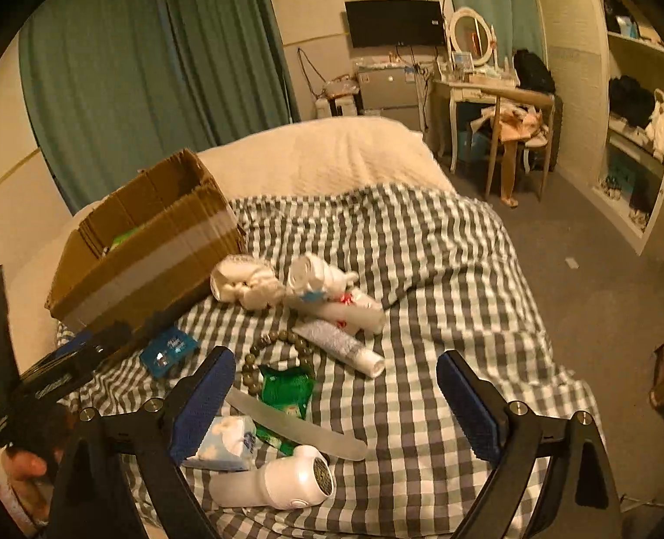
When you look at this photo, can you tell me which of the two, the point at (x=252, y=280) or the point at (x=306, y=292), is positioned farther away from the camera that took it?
The point at (x=252, y=280)

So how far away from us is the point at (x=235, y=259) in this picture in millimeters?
314 millimeters

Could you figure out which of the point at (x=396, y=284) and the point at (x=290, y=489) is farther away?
The point at (x=396, y=284)

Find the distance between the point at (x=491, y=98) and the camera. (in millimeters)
1325 millimeters

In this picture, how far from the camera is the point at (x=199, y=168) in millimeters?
289 millimeters

